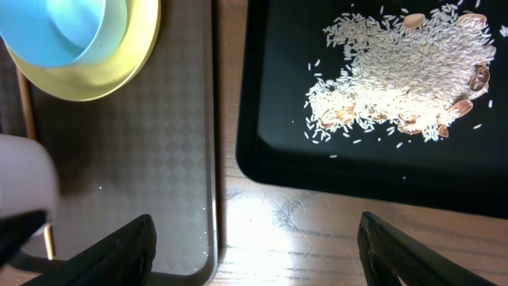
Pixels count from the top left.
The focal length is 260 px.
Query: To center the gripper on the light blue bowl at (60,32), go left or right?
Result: The answer is left.
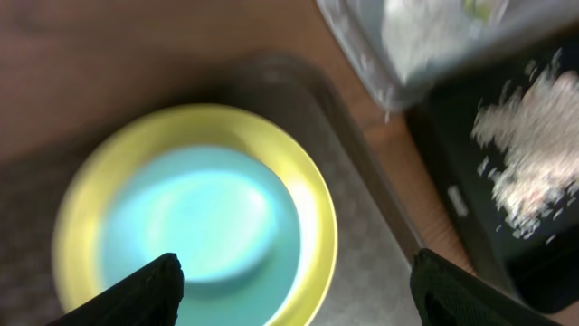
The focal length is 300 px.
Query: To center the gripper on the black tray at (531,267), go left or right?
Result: The answer is right.
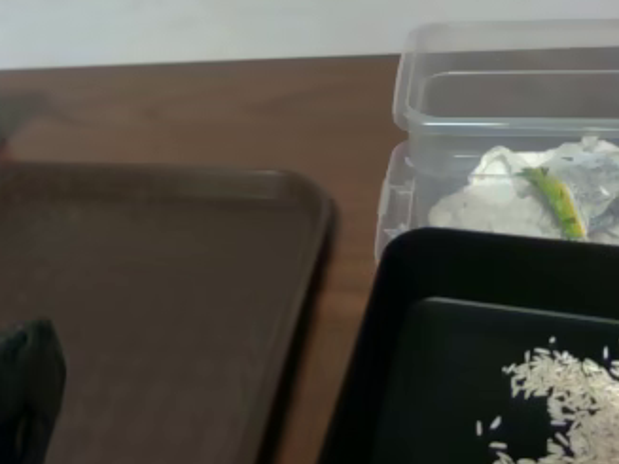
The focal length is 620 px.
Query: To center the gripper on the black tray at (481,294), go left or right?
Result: The answer is right.
